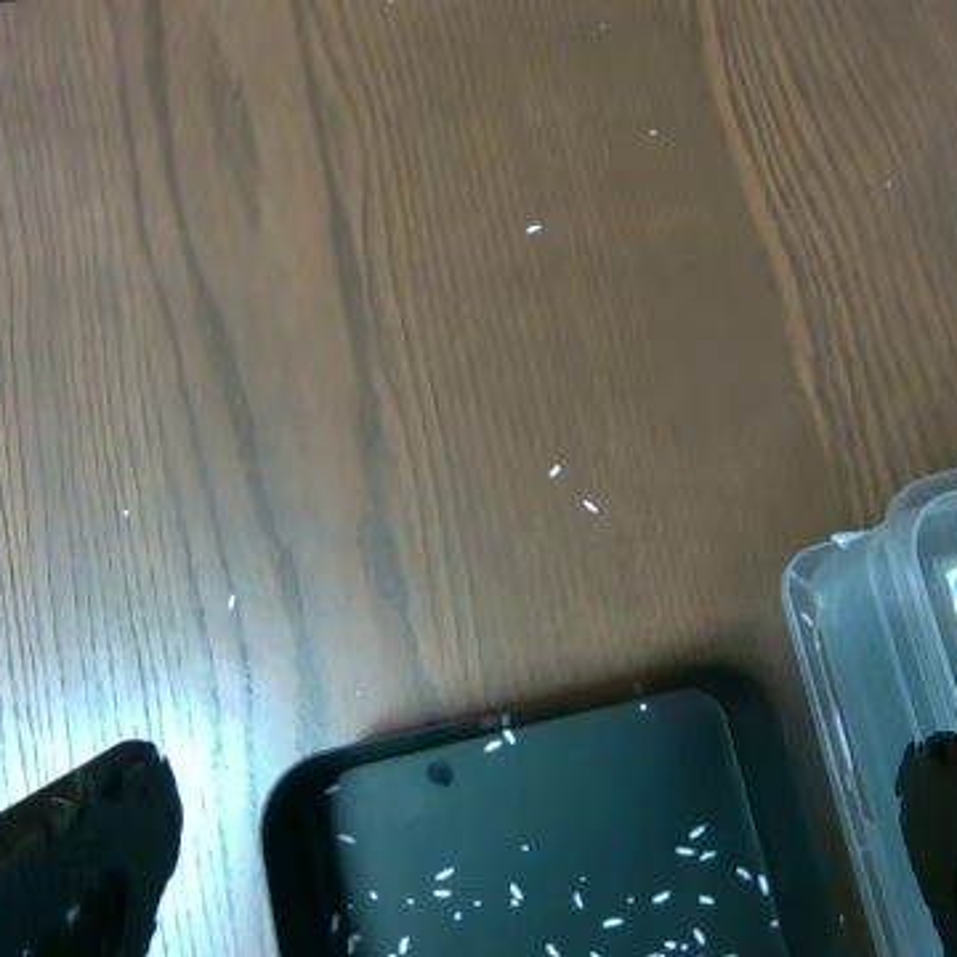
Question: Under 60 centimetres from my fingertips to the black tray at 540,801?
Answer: Yes.

